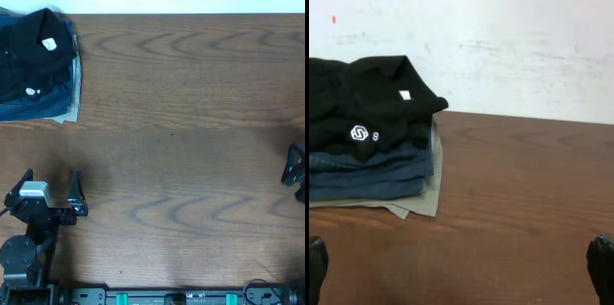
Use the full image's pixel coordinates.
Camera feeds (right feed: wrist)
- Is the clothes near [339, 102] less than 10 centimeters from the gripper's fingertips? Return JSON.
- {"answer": false}
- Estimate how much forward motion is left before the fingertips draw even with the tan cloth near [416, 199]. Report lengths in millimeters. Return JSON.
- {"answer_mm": 209}
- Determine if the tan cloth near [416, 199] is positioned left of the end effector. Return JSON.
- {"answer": true}
